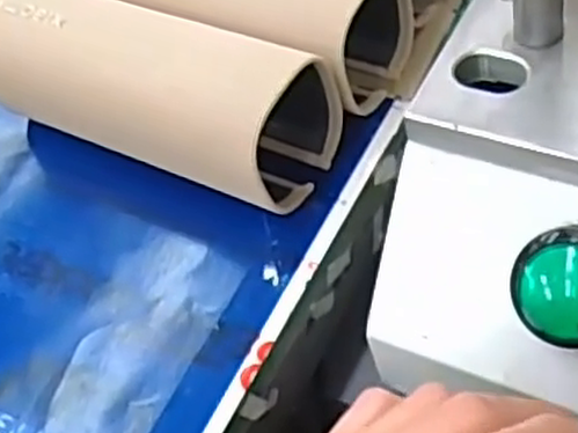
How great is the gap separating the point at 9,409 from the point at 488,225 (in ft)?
0.73

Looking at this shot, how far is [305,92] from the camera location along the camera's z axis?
1.385ft

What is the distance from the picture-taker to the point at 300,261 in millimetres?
397

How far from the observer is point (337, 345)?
42.8cm

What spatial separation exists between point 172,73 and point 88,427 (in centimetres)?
16.4

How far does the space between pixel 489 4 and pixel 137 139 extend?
182mm

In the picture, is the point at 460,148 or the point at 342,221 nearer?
the point at 460,148

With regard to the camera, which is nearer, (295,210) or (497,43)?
(497,43)

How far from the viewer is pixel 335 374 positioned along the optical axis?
1.404ft

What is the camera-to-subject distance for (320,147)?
425mm

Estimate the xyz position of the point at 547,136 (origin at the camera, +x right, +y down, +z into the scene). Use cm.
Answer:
(9.7, -3.0, 31.9)

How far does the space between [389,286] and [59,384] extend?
154 millimetres

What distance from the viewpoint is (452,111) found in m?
0.34

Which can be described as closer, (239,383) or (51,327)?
(239,383)

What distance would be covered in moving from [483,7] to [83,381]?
24.1 cm

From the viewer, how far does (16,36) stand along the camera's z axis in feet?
1.46

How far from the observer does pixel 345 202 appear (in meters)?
0.41

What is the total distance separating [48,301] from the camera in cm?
42.7

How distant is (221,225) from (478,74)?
0.469 feet

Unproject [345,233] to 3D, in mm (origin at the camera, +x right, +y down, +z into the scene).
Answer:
(27, 8, 413)

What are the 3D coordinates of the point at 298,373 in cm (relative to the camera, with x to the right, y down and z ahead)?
(0.4, 7.2, 39.9)
